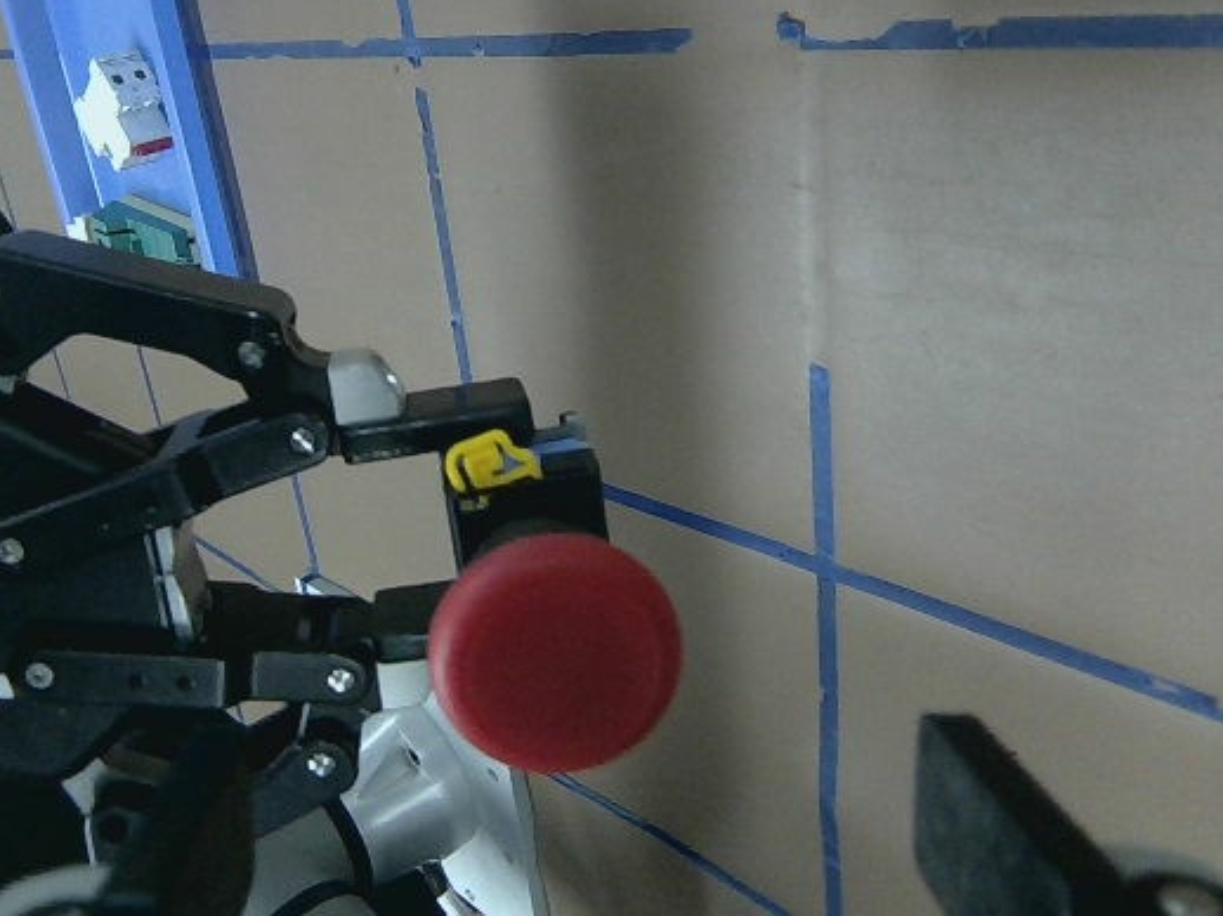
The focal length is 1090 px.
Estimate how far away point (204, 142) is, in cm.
77.1
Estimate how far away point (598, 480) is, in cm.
20.7
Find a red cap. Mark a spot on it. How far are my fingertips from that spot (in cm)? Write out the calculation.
Where the fingertips would meet: at (578, 753), depth ≈ 16.0 cm
Red cap: at (556, 633), depth ≈ 16.5 cm
Ahead = object depth - fingertip depth = 16.5 - 16.0 = 0.5 cm
Right of the fingertips ≈ -0.3 cm
Down from the fingertips ≈ -1.6 cm
Distance = √(ahead² + right² + down²) = √(0.5² + (-0.3)² + (-1.6)²) = 1.7 cm
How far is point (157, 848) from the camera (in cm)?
11.5
